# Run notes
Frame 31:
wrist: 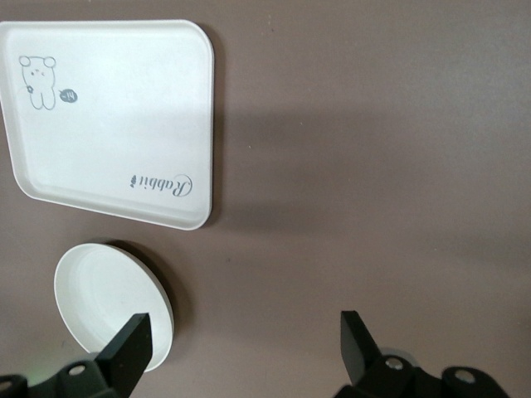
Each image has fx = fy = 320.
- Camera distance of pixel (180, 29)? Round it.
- 32 centimetres
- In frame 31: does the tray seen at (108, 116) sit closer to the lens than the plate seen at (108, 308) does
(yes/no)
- Yes
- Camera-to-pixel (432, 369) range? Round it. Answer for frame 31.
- 33 centimetres
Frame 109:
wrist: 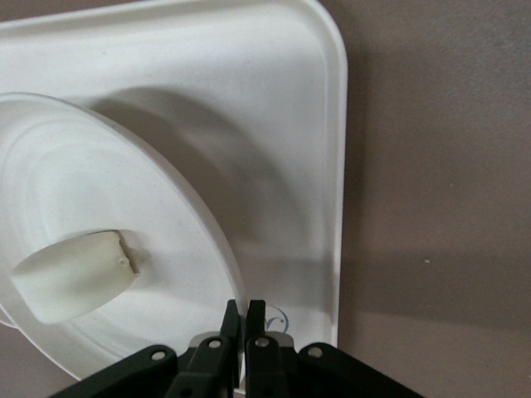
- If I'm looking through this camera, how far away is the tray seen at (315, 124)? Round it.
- 14 centimetres
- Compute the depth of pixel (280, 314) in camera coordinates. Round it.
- 19 centimetres
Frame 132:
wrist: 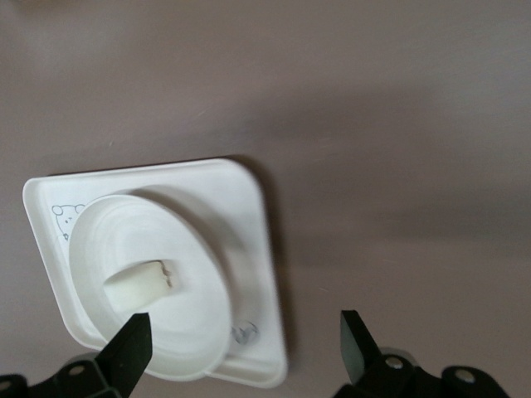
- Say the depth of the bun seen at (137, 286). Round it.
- 33 centimetres
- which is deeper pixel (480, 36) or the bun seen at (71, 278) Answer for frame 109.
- The bun seen at (71, 278)
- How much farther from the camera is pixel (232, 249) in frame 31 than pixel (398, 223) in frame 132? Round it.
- 15 centimetres
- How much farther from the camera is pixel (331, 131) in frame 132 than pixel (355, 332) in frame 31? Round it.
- 10 centimetres
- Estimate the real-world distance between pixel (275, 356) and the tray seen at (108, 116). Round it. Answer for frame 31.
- 35 centimetres
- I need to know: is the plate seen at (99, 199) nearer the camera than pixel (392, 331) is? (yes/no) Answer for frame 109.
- No
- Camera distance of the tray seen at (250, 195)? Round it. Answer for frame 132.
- 27 centimetres
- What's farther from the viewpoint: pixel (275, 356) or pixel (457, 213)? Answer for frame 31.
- Pixel (275, 356)
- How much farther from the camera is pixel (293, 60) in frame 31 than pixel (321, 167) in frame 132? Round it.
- 6 centimetres
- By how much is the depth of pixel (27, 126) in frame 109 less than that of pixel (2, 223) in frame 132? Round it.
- 27 centimetres
